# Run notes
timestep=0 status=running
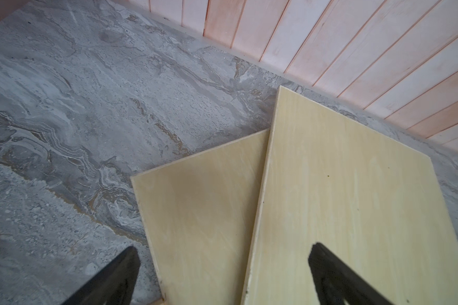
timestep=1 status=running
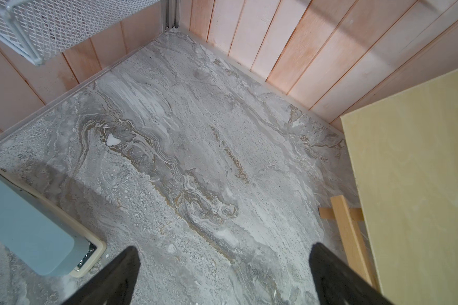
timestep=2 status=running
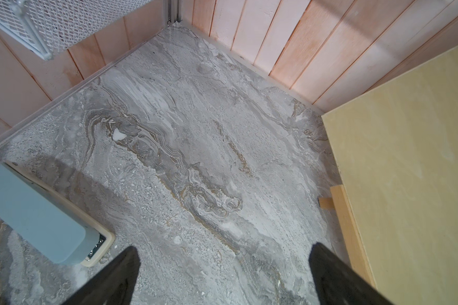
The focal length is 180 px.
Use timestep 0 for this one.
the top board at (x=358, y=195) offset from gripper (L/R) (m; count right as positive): +0.171
